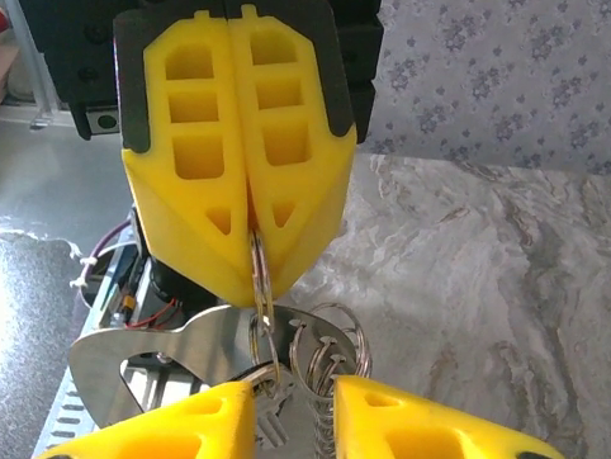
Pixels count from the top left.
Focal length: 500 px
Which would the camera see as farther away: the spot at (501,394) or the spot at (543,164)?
The spot at (543,164).

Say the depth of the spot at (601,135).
743 mm.

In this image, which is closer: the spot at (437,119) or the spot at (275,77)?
The spot at (275,77).

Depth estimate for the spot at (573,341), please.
504 mm.

